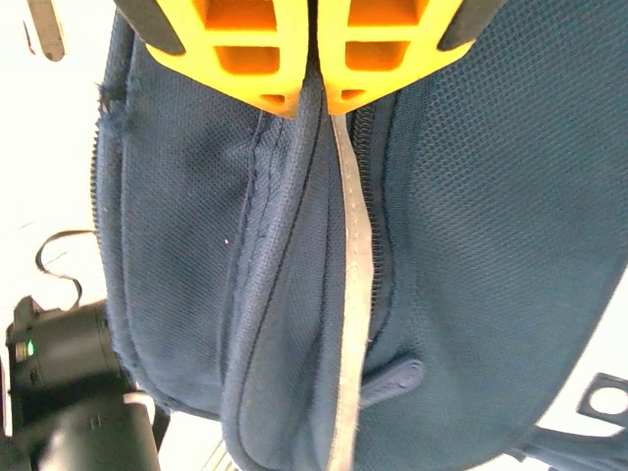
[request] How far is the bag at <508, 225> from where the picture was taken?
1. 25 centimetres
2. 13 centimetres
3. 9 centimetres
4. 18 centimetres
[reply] 2. 13 centimetres
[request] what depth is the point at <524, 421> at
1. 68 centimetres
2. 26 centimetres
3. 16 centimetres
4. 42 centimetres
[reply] 3. 16 centimetres
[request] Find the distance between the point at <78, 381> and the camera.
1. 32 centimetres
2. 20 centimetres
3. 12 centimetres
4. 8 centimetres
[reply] 2. 20 centimetres
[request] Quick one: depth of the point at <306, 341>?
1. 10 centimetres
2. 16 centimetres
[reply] 1. 10 centimetres
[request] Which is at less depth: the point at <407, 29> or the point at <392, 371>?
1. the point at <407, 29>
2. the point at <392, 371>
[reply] 1. the point at <407, 29>
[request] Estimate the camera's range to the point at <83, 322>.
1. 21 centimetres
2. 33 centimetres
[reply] 1. 21 centimetres
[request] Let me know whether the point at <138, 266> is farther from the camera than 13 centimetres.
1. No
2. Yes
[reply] 1. No
